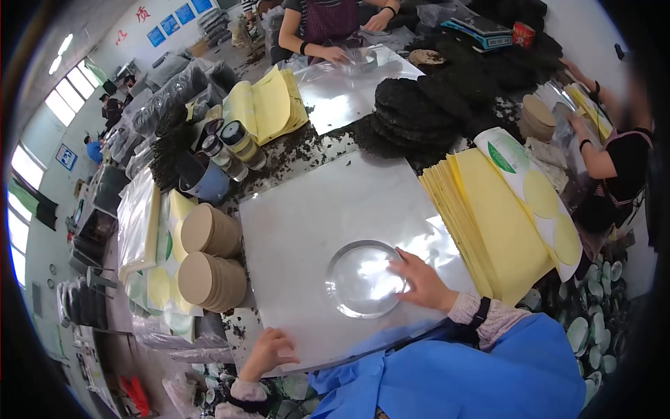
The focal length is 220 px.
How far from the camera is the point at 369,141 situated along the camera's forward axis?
1.947 feet

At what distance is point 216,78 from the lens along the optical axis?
1.405 meters

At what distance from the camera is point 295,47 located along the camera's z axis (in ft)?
2.720

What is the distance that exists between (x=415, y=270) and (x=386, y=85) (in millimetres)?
537

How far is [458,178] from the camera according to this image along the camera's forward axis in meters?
0.451

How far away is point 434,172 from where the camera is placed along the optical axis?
19.61 inches

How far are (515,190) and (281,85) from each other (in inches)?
38.47

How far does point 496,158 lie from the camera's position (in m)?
0.472

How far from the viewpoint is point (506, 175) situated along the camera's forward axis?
45.1 centimetres

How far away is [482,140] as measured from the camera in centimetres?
50.6

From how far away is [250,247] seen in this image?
0.561 m

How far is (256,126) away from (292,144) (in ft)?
0.623

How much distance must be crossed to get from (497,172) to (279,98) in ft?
2.682

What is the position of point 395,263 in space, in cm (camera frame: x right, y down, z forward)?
(11.8, 13.0, 40.9)

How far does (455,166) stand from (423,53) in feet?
2.278

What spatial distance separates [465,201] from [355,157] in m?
0.328

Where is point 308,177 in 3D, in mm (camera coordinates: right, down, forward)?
(-83, -63, 622)

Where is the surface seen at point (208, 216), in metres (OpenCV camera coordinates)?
(-0.352, 0.049, 0.511)
